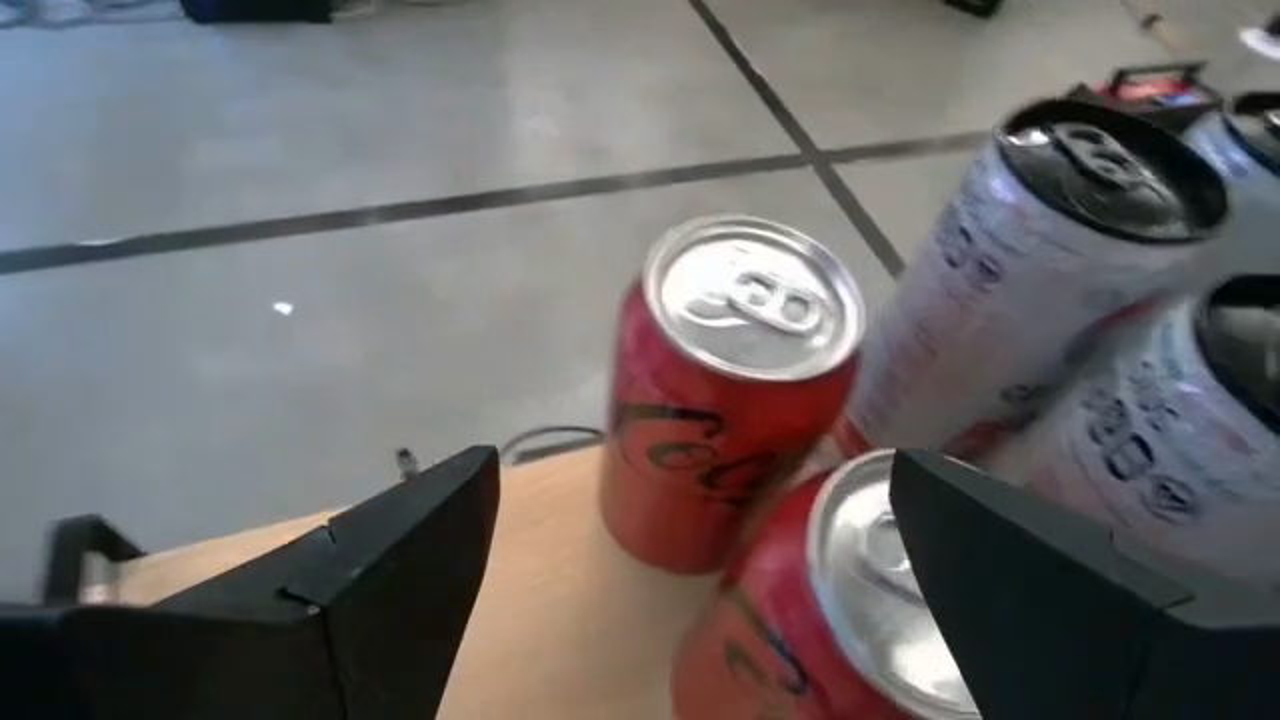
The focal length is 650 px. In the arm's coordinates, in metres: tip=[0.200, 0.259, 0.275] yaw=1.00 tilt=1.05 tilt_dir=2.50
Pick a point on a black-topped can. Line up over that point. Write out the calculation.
Black-topped can: pixel (1233, 137)
Spot straight below the gripper: (629, 686)
Gap right in the image ≈ 0.148 m
Gap up in the image ≈ 0.103 m
Image right, in the arm's axes = (cos(yaw), sin(yaw)) = (cos(1.00), sin(1.00)) = (0.540, 0.841)
Image up, in the arm's axes = (-sin(yaw), cos(yaw)) = (-0.841, 0.540)
Move = gap right · image right + gap up · image up = 0.148 · (0.540, 0.841) + 0.103 · (-0.841, 0.540) = (-0.007, 0.180) m
New position = tip + move = (0.200, 0.259) + (-0.007, 0.180) = (0.193, 0.439) m
Length of the move = √((-0.007)² + 0.180²) = 0.180 m
Lined up to begin with (within 0.02 m)? 0.180 ≥ 0.02, so no
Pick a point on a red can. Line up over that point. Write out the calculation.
Red can: pixel (745, 313)
Spot straight below the gripper: (629, 686)
Gap right in the image ≈ 0.015 m
Gap up in the image ≈ 0.054 m
Image right, in the arm's axes = (cos(yaw), sin(yaw)) = (cos(1.00), sin(1.00)) = (0.540, 0.841)
Image up, in the arm's axes = (-sin(yaw), cos(yaw)) = (-0.841, 0.540)
Move = gap right · image right + gap up · image up = 0.015 · (0.540, 0.841) + 0.054 · (-0.841, 0.540) = (-0.037, 0.042) m
New position = tip + move = (0.200, 0.259) + (-0.037, 0.042) = (0.163, 0.301) m
Length of the move = √((-0.037)² + 0.042²) = 0.056 m
Lined up to begin with (within 0.02 m)? 0.056 ≥ 0.02, so no
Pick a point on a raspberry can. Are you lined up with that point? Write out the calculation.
Raspberry can: pixel (1083, 217)
Spot straight below the gripper: (629, 686)
Gap right in the image ≈ 0.086 m
Gap up in the image ≈ 0.061 m
Image right, in the arm's axes = (cos(yaw), sin(yaw)) = (cos(1.00), sin(1.00)) = (0.540, 0.841)
Image up, in the arm's axes = (-sin(yaw), cos(yaw)) = (-0.841, 0.540)
Move = gap right · image right + gap up · image up = 0.086 · (0.540, 0.841) + 0.061 · (-0.841, 0.540) = (-0.005, 0.105) m
New position = tip + move = (0.200, 0.259) + (-0.005, 0.105) = (0.195, 0.364) m
Length of the move = √((-0.005)² + 0.105²) = 0.105 m
Lined up (within 0.02 m)? 0.105 ≥ 0.02, so no
